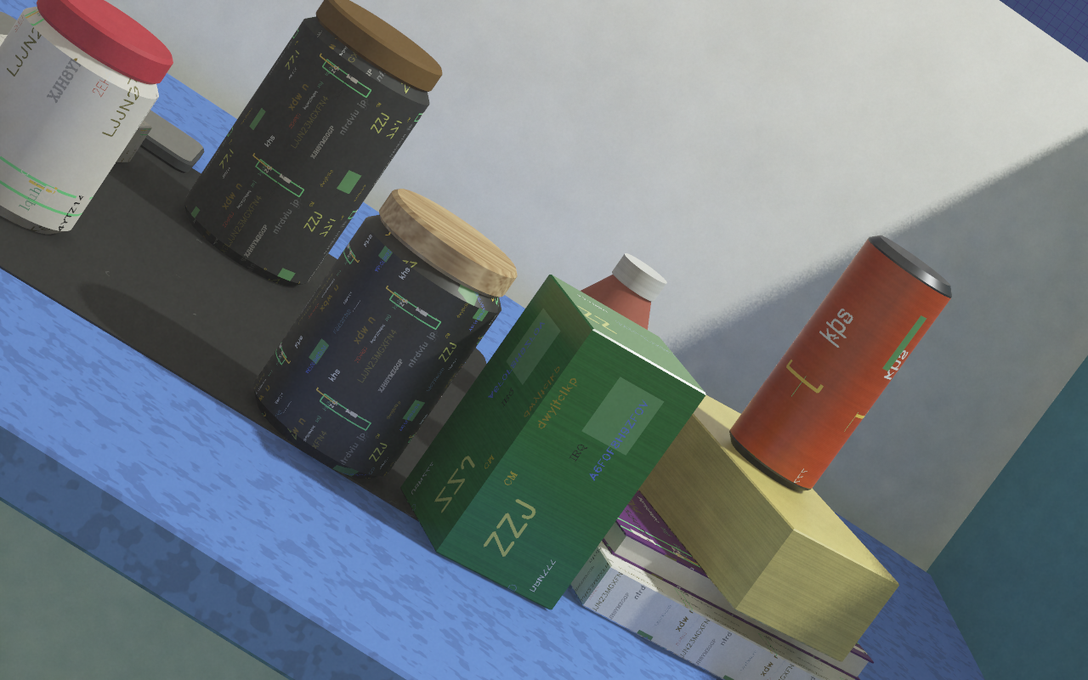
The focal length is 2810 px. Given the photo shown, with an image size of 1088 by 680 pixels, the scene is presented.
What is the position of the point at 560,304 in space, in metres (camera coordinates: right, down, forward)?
(0.008, -0.017, 1.324)

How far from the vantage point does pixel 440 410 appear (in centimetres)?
155.8

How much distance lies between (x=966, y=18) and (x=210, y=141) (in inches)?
21.31

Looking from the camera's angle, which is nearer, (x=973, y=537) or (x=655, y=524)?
(x=655, y=524)

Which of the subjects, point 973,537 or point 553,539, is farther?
point 973,537

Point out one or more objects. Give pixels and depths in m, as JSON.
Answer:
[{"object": "box", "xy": [550, 443], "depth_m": 1.307}, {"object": "can", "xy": [840, 364], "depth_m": 1.449}]

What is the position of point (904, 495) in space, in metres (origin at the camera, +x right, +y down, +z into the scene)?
(0.263, 0.114, 2.049)

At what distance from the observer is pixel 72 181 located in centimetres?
136.0

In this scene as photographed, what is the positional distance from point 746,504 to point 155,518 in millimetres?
397

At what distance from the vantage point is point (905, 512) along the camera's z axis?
6.734 ft

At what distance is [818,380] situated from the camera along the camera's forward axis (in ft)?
4.765

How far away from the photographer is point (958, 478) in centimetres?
204.8

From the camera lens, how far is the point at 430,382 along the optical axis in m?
1.324

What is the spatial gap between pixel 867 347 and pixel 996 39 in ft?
1.919

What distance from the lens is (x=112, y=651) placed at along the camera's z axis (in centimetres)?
205.7

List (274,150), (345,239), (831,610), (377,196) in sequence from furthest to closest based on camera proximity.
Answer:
(377,196), (345,239), (274,150), (831,610)

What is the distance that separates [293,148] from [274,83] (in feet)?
0.132

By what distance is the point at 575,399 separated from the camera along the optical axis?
1.302m
